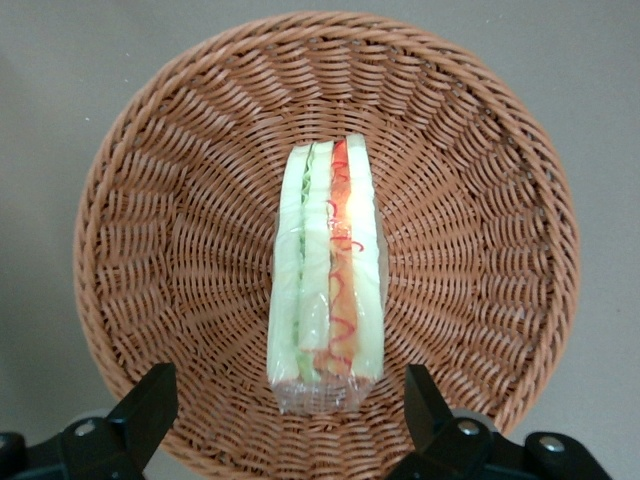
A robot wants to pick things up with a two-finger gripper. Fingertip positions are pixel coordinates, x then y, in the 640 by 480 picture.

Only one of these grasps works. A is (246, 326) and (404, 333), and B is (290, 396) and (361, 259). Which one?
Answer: A

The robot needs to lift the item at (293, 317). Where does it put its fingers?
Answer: [[241, 269], [416, 291]]

